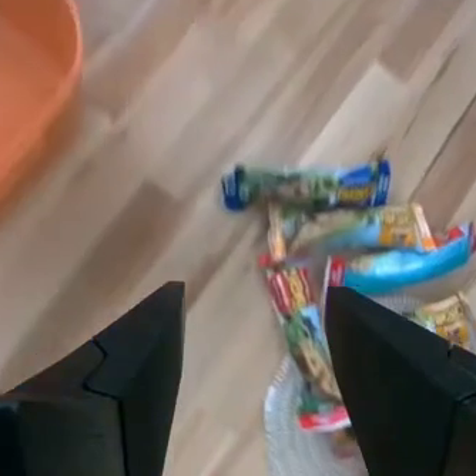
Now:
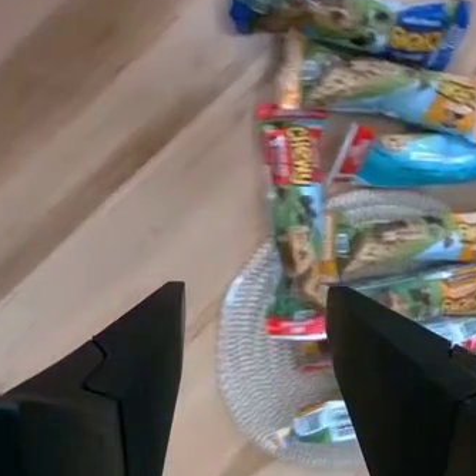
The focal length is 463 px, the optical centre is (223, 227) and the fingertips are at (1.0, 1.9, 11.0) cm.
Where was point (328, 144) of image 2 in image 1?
[314, 276]
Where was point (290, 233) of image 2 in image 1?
[300, 346]
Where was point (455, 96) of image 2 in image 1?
[397, 222]
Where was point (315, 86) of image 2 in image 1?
[295, 239]
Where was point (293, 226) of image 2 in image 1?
[302, 340]
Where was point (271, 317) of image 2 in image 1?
[302, 414]
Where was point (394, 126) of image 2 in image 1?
[358, 251]
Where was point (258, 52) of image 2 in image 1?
[250, 221]
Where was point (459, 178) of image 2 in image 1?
[419, 278]
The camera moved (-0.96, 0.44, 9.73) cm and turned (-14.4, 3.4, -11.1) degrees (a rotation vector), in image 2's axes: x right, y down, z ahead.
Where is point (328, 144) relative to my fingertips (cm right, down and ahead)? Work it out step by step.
Match in image 1: (314, 276)
Lens distortion: small
Corrected for the turn = (314, 276) rotated by (14.4, -3.4, 11.1) degrees = (286, 174)
Shift in x = 286 - 328 = -42 px
Pixels from centre = 286 - 223 = 63 px
Depth = (focal length * move right - pixels from centre * move ahead) / shift = (463 * (-0.96) - 63 * 9.73) / (-42) = (-444.48 - 612.99) / (-42) = -1057.47 / (-42) = 25.2 cm
Right of the camera = (x - centre x) * depth / focal length = (328 - 223) * 25.2 / 463 = 5.7 cm
Down from the camera = (y - centre y) * depth / focal length = (144 - 227) * 25.2 / 463 = -4.5 cm
From the fingertips = (right, down, depth) - fingertips = (5.7, -4.5, 25.2) - (1.0, 1.9, 11.0) = (4.7, -6.4, 14.2) cm
Between the fingers? no
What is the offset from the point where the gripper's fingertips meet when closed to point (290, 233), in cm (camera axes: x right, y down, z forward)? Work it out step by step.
Match in image 1: (300, 346)
Lens distortion: small
Corrected for the turn = (300, 346) rotated by (14.4, -3.4, 11.1) degrees = (258, 237)
Shift in x = 258 - 290 = -32 px
Pixels from centre = 258 - 223 = 35 px
Depth = (focal length * move right - pixels from centre * move ahead) / shift = (463 * (-0.96) - 35 * 9.73) / (-32) = (-444.48 - 340.55) / (-32) = -785.03 / (-32) = 24.5 cm
Right of the camera = (x - centre x) * depth / focal length = (290 - 223) * 24.5 / 463 = 3.5 cm
Down from the camera = (y - centre y) * depth / focal length = (233 - 227) * 24.5 / 463 = 0.3 cm
From the fingertips = (right, down, depth) - fingertips = (3.5, 0.3, 24.5) - (1.0, 1.9, 11.0) = (2.5, -1.6, 13.5) cm
Between the fingers? no
